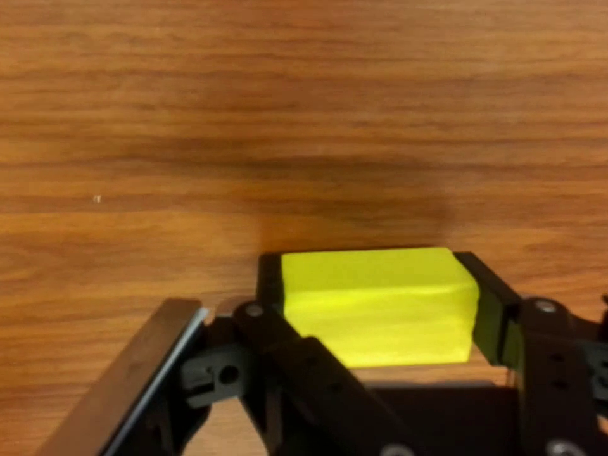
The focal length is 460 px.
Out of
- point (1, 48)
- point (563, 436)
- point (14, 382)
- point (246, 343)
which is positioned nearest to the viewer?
point (563, 436)

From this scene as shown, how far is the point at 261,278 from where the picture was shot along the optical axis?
142 millimetres

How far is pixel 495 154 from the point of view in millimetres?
165

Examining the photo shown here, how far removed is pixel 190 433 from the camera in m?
0.11

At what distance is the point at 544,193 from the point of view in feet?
0.57

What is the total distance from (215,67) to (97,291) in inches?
3.73

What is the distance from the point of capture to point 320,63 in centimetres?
14.7

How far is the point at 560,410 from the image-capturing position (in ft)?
0.26

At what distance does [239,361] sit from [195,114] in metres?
0.08

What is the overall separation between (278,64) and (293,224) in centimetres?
5.6

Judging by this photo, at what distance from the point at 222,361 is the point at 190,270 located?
0.07 metres

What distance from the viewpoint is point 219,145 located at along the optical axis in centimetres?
15.5

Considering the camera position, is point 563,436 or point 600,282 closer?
point 563,436

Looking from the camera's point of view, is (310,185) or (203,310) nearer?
(203,310)

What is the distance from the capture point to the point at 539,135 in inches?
6.43

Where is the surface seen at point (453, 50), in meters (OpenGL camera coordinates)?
(0.048, 0.057, -0.150)

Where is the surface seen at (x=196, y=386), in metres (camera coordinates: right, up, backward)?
(-0.026, -0.038, -0.112)

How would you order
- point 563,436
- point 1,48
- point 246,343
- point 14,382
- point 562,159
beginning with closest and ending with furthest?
point 563,436 < point 246,343 < point 1,48 < point 562,159 < point 14,382

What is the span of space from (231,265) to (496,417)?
110mm

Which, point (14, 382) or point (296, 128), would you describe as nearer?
point (296, 128)

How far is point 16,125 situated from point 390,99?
0.398 feet

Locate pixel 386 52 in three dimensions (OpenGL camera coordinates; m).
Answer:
(0.026, 0.056, -0.148)

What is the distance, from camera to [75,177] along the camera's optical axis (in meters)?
0.16
